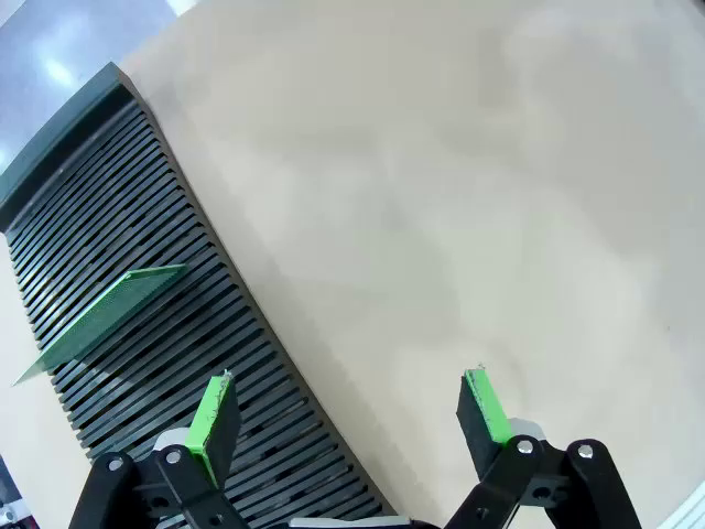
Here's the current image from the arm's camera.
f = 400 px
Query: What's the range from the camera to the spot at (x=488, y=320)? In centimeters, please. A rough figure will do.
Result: 24 cm
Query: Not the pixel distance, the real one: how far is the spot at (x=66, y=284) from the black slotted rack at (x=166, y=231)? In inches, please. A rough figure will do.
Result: 4 in
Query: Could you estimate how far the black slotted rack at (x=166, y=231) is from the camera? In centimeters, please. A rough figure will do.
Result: 24 cm
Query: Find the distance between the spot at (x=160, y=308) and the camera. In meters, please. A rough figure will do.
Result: 0.24 m
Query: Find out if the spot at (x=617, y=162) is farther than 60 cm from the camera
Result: no
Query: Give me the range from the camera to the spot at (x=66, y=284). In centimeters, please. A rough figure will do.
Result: 25 cm
